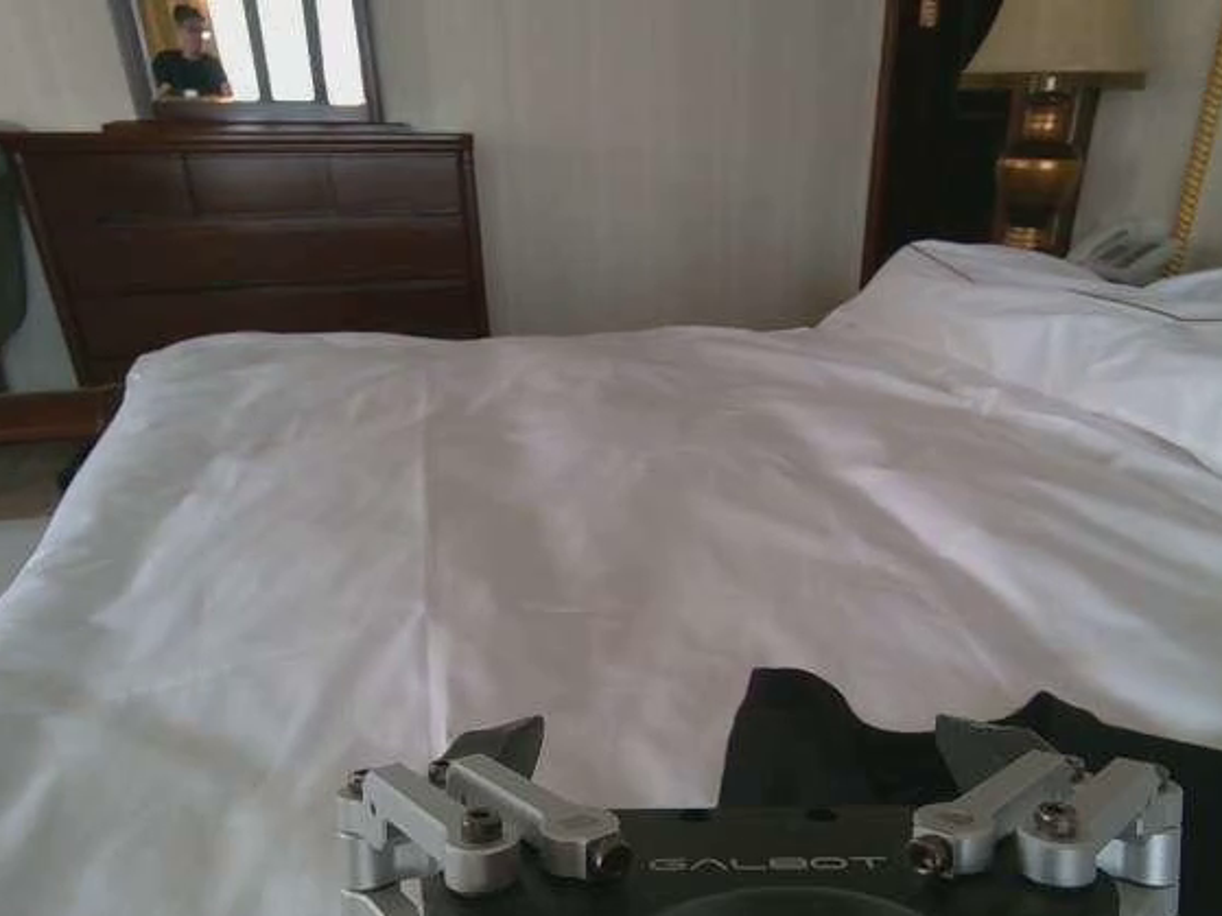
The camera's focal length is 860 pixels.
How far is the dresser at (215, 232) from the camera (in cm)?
222.9
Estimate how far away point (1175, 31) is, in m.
2.004
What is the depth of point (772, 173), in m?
3.246
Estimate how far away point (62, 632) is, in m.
0.558
